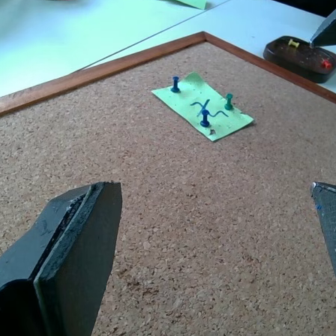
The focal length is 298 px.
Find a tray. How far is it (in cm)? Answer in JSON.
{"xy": [304, 58], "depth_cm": 37.1}
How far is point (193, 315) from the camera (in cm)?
13.3
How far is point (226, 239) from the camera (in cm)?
16.5
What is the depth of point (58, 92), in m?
0.232
